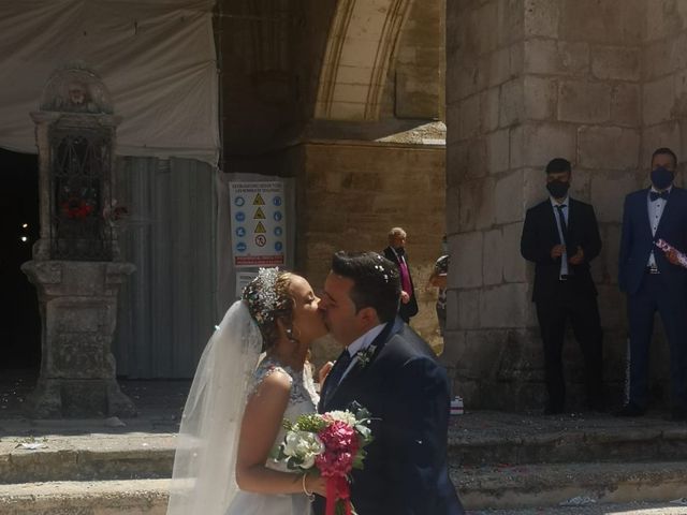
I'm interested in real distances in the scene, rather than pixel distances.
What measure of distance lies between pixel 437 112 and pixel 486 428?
7.93 m

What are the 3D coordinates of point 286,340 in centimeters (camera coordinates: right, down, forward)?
(-17, 25, 381)

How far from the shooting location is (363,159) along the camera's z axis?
14.6 meters

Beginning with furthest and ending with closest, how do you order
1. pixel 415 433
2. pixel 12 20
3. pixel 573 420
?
1. pixel 12 20
2. pixel 573 420
3. pixel 415 433

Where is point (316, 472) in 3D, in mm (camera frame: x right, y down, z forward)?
(-73, 574, 3395)

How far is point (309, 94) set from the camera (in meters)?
14.5

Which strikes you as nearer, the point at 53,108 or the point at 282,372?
the point at 282,372

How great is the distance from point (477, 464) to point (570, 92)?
3.03 metres

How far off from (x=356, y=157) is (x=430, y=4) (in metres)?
2.14

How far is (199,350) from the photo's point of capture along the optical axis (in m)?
13.6

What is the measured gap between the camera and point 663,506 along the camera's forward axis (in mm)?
6840

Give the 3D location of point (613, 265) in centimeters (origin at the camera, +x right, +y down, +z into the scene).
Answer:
(191, 6, 898)

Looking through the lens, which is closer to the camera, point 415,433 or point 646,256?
point 415,433

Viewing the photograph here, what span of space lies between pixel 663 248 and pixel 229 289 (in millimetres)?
6915

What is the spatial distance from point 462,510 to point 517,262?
553 centimetres

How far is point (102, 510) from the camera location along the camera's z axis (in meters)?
6.11

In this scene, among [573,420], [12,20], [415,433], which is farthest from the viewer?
[12,20]

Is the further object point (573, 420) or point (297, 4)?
point (297, 4)

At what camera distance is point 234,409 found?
12.8 feet

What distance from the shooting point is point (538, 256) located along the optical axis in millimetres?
8469

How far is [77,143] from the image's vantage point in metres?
9.01

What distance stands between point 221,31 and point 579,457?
8648 mm

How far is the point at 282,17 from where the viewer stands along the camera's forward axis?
48.9 feet
